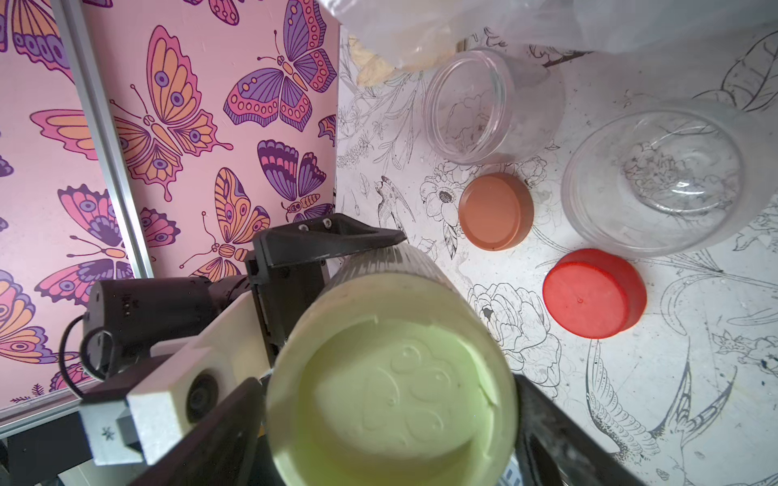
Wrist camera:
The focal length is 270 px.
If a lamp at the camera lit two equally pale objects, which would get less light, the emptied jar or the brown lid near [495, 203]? the brown lid
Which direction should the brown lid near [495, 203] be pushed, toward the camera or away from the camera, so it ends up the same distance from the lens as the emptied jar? toward the camera
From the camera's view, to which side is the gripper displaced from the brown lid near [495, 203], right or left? left
